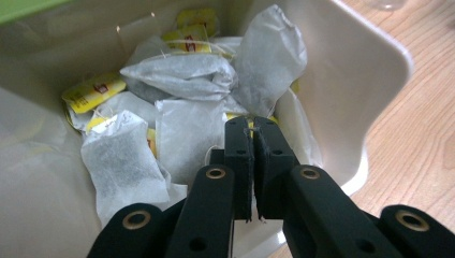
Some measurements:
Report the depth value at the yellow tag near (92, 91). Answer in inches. 5.3
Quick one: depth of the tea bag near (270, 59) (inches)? 4.8
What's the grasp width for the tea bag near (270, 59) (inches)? 1.4
